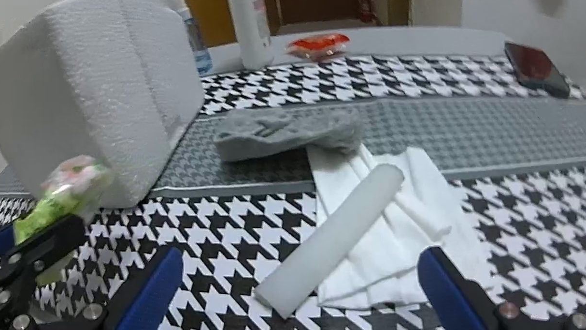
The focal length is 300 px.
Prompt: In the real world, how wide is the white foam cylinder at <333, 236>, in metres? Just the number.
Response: 0.022

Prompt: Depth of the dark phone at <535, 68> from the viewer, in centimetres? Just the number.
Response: 28.7

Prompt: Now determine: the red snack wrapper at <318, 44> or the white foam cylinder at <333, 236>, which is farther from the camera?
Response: red snack wrapper

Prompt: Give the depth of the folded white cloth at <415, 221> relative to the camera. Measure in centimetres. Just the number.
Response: 15.6

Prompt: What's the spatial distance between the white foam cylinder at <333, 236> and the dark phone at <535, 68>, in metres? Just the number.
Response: 0.366

